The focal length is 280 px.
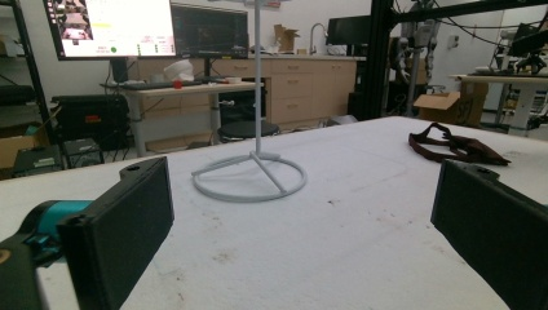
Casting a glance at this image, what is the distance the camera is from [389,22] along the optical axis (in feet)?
4.648

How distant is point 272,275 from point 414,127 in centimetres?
54.3

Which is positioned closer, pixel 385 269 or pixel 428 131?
pixel 385 269

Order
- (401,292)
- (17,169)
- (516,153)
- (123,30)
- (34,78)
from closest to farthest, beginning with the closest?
(401,292), (516,153), (17,169), (123,30), (34,78)

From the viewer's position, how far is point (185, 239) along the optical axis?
0.226 m

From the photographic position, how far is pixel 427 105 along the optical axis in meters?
2.170

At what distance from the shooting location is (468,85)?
2.145 m

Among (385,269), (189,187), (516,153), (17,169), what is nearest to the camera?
(385,269)

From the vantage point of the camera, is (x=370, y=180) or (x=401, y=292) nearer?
(x=401, y=292)

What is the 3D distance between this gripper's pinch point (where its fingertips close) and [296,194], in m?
0.195

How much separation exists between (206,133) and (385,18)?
1700mm

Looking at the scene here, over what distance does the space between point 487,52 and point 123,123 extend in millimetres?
5264

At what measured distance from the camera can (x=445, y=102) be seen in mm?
2128

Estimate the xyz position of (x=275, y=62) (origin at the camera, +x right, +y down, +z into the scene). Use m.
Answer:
(0.019, -0.978, 2.968)

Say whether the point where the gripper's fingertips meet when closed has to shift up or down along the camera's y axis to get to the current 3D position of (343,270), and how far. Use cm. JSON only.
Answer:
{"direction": "down", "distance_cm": 7.2}

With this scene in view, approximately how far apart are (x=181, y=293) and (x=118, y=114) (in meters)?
2.547

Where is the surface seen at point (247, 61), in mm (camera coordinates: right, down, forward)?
(-267, -939, 2809)

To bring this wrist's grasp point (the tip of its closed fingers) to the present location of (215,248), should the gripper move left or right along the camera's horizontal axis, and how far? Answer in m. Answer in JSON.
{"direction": "left", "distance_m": 0.055}

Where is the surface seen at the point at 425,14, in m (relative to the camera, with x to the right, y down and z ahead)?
(0.676, -0.626, 1.241)

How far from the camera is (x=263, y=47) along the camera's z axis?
3.130 meters

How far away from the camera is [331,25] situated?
352.6cm

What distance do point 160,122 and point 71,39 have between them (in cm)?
63.4

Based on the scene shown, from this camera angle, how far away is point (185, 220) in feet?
0.831

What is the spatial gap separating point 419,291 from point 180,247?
17.0cm

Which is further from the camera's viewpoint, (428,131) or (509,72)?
(509,72)

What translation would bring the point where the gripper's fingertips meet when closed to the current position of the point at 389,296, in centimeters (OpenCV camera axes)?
(6.2, 8.0, 5.8)

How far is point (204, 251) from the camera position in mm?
212
